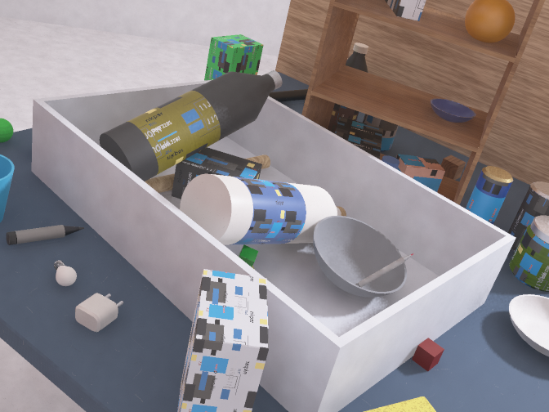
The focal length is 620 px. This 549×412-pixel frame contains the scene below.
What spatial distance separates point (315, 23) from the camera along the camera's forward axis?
1.556 metres

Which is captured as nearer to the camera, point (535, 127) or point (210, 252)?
point (210, 252)

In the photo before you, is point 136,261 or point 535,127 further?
point 535,127

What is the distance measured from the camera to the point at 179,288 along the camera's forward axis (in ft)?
2.486

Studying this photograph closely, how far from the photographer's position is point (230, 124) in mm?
957

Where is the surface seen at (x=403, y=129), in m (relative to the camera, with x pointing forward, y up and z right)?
(1.492, 0.185, 0.312)

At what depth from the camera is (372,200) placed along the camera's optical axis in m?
1.011

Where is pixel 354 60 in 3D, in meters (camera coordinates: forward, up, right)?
(1.273, 0.299, 0.164)

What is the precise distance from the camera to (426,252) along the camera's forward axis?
95.9 centimetres

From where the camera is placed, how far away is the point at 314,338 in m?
0.610

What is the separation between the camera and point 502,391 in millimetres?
763

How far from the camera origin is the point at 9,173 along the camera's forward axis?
0.810 metres

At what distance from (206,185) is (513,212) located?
726mm

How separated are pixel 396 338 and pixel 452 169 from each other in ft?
2.185

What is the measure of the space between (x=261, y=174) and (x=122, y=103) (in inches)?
10.63

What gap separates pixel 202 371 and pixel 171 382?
15.4 cm

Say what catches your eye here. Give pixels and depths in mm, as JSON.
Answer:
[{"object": "plug", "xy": [96, 311], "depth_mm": 700}, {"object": "jar", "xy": [546, 253], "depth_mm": 952}, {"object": "bowl", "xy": [356, 256], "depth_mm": 923}]
